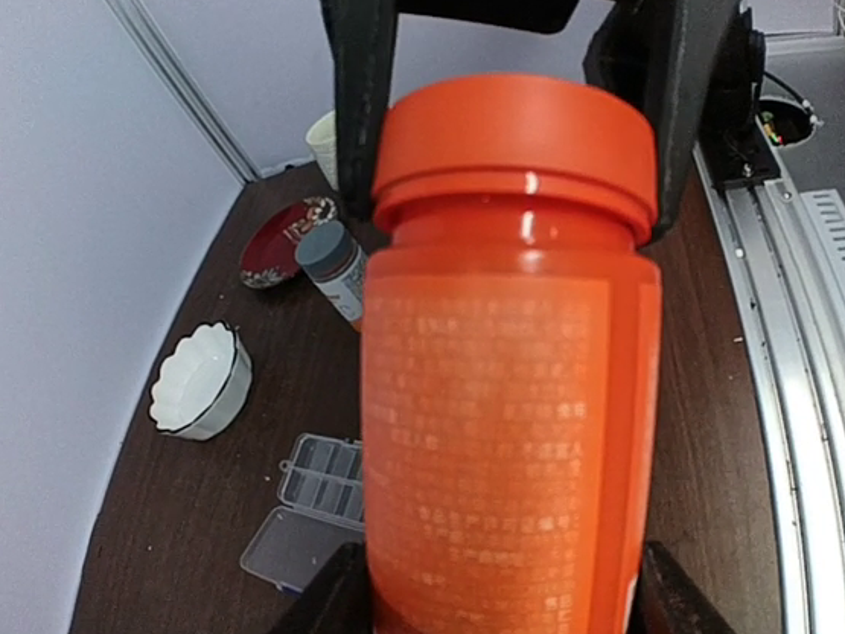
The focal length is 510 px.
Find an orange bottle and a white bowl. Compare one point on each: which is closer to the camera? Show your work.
Orange bottle: at (513, 320), depth ≈ 6.5 cm
White bowl: at (192, 381), depth ≈ 52.0 cm
Comparison: 6.5 < 52.0
Closer to the camera: orange bottle
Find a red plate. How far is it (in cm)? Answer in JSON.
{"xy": [270, 264], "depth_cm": 61.7}
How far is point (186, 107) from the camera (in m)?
0.723
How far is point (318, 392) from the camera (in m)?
0.465
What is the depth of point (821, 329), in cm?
33.4
